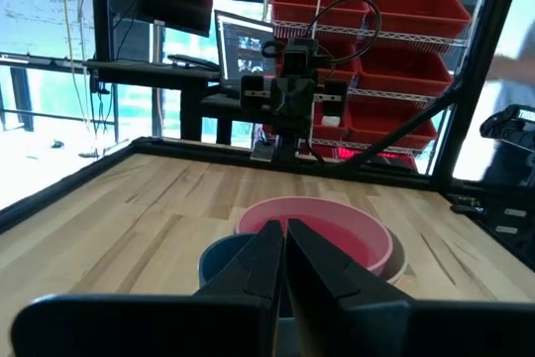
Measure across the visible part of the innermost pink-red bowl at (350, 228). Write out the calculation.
Actual size ≈ 14.9 cm
Edge pixels: (250, 206), (392, 249)
Size in the image = √((392 - 250)² + (249 - 206)²) = 148 px
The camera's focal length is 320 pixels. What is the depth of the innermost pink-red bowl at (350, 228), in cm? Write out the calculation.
Depth = focal length · actual size / size in the image = 320 · 14.9 / 148 = 32.2 cm
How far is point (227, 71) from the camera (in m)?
1.183
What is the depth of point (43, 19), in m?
3.195
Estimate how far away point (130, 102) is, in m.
3.415
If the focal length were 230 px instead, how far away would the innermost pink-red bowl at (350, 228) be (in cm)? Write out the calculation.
Depth = focal length · actual size / size in the image = 230 · 14.9 / 148 = 23.2 cm
